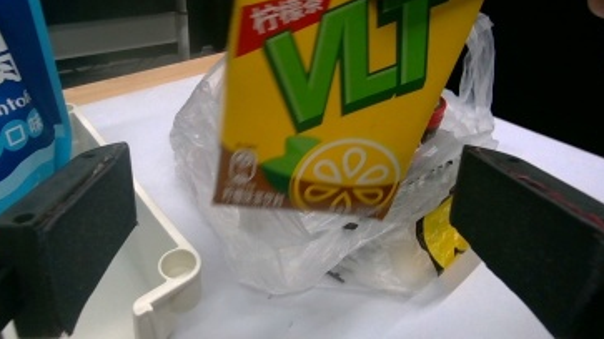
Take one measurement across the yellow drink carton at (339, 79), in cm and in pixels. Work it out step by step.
True span: about 5.3 cm
Endpoints: (227, 64), (440, 93)
Apparent span = sqrt((440 - 227)^2 + (93 - 64)^2) = 215 px
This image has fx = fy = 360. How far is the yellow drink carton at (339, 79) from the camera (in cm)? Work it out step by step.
Depth = focal length * true span / apparent span = 360 * 5.3 / 215 = 8.9 cm
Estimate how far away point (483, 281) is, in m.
0.258
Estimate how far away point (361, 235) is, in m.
0.231
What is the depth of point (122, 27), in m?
1.689
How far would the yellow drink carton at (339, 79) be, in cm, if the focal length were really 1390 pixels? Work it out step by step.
Depth = focal length * true span / apparent span = 1390 * 5.3 / 215 = 34.3 cm
